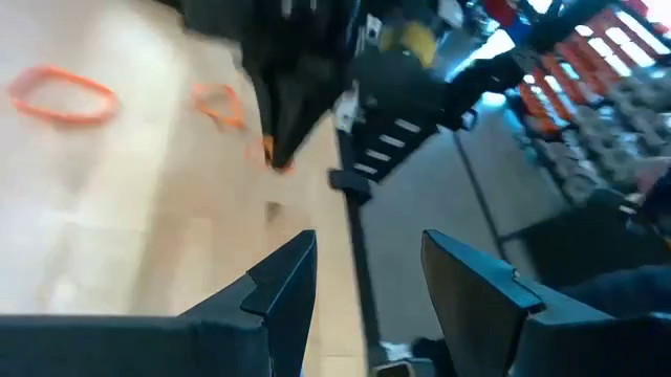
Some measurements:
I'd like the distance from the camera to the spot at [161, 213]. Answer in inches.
about 10.5in
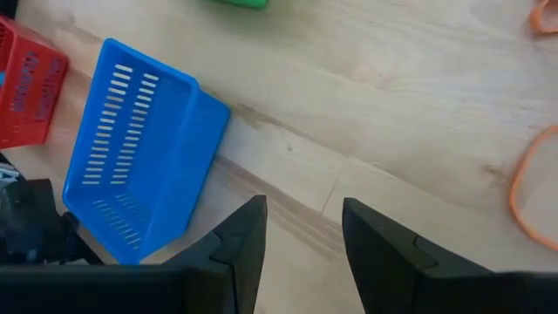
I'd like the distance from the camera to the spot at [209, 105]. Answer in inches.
about 8.0in
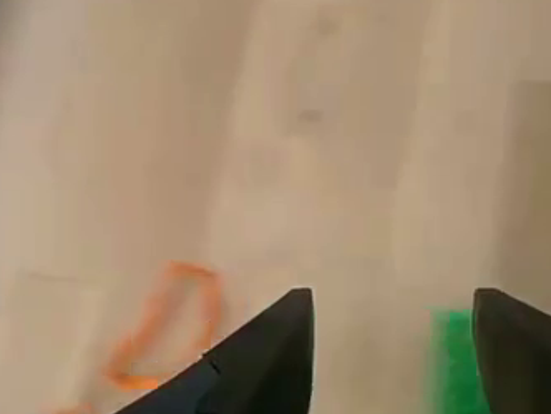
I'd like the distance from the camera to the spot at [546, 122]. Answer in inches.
about 9.7in
